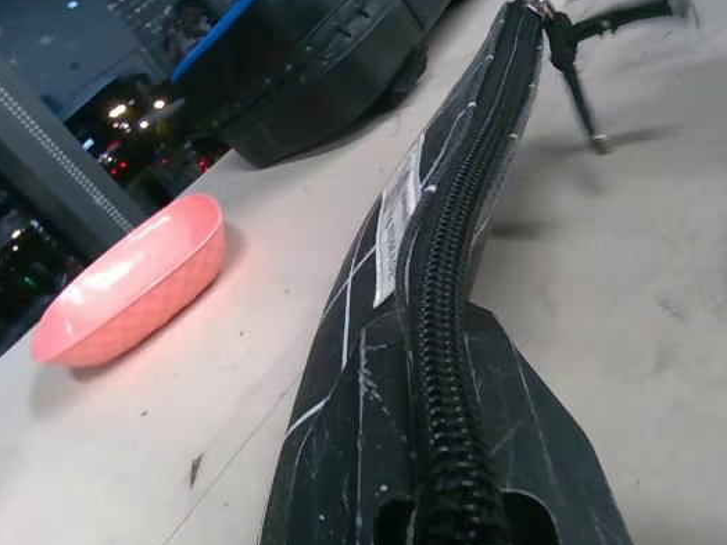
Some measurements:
point <267, 67> depth - 0.388 m.
the zipper at <454, 282> range from camera - 0.076 m.
far object point <139, 466> vs point <167, 240> - Point <167, 240>.
